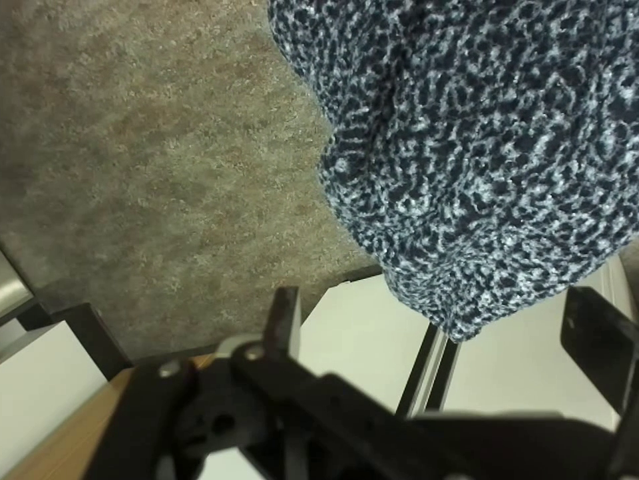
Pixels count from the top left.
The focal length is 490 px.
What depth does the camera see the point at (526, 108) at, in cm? About 30.0 cm
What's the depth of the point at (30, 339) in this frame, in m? About 2.623 m
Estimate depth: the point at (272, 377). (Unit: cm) About 10.6 cm
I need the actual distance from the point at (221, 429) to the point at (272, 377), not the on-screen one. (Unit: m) About 0.022 m
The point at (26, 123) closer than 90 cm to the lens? Nope
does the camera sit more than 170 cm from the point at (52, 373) Yep
